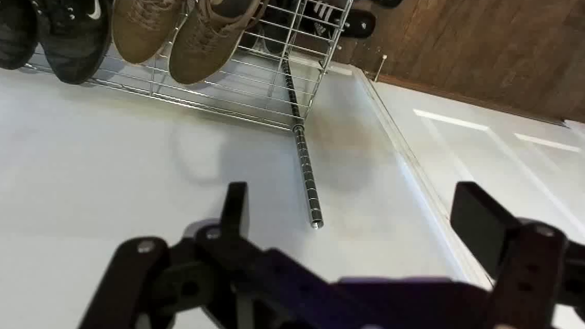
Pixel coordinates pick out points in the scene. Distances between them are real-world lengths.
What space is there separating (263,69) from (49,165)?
624mm

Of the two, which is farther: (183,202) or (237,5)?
(237,5)

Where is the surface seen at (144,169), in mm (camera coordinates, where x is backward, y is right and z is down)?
(-652, -257, 8)

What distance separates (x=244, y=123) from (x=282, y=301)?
81.0 centimetres

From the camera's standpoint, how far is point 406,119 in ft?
3.90

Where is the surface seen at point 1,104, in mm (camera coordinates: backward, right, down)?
(-691, -540, -112)

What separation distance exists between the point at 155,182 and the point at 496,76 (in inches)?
56.45

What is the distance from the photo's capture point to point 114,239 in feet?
1.70

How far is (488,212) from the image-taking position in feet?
0.45

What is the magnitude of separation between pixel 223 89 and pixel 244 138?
0.22 meters

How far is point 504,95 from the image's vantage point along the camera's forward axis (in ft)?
5.21

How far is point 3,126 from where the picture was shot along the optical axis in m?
0.64

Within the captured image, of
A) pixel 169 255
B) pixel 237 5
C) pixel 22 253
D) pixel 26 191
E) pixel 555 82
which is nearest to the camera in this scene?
pixel 169 255

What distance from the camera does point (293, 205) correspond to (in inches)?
27.03

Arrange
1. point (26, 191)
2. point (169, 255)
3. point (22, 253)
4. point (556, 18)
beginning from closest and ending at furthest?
point (169, 255) → point (22, 253) → point (26, 191) → point (556, 18)

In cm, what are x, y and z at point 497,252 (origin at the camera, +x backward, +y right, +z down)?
(-13.2, 7.0, 3.0)

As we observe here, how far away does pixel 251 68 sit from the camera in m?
1.11

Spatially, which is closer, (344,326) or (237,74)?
(344,326)

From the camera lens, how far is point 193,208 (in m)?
0.61

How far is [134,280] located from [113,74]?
0.91 m

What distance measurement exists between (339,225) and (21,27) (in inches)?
27.39

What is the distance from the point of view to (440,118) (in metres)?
1.27

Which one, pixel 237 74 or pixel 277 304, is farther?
pixel 237 74
